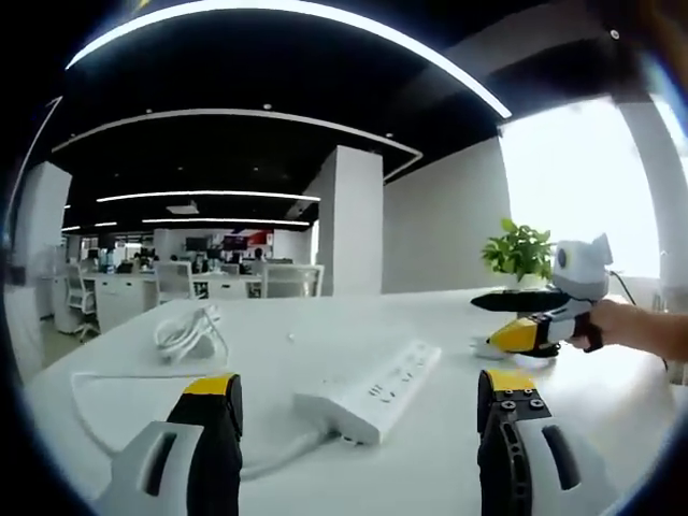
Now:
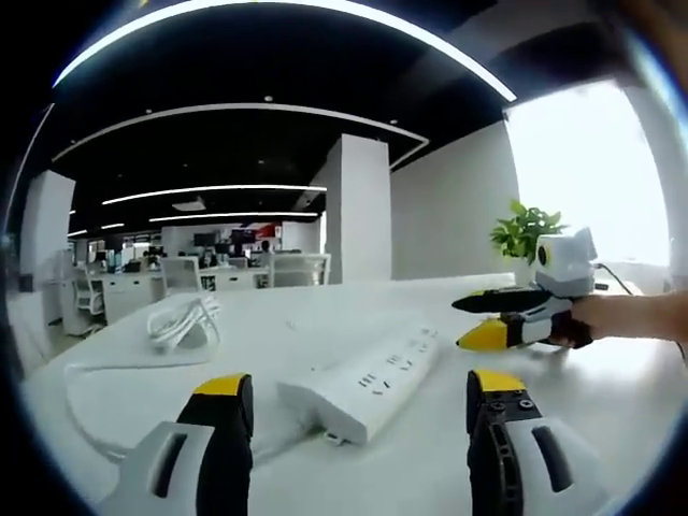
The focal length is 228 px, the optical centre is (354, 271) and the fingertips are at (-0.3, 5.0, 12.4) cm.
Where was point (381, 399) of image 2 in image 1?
[388, 406]
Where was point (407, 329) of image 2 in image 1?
[405, 343]
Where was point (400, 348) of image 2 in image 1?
[400, 362]
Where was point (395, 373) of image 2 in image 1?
[398, 384]
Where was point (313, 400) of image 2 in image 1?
[329, 408]
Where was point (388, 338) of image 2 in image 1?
[388, 351]
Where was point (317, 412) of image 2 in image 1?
[333, 418]
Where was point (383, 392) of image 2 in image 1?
[390, 401]
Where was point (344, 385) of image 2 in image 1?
[356, 395]
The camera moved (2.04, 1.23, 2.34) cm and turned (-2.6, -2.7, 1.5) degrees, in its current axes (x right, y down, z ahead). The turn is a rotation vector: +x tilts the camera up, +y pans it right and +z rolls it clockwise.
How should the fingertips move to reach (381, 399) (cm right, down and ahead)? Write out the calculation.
In image 1: (388, 406)
Lens distortion: too large to triangulate
Depth by eye: about 14.5 cm
Right of the camera: about 1.9 cm
Down from the camera: about 9.2 cm
From the fingertips = (right, down, depth) - fingertips = (1.9, 9.2, 14.5) - (-0.3, 5.0, 12.4) = (2.2, 4.2, 2.1) cm
Would the fingertips close on that exact spot? no
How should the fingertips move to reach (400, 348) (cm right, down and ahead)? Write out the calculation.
In image 1: (400, 362)
Lens distortion: too large to triangulate
Depth by eye: about 22.4 cm
Right of the camera: about 4.8 cm
Down from the camera: about 8.1 cm
From the fingertips = (right, down, depth) - fingertips = (4.8, 8.1, 22.4) - (-0.3, 5.0, 12.4) = (5.1, 3.1, 10.0) cm
Would the fingertips close on that exact spot? no
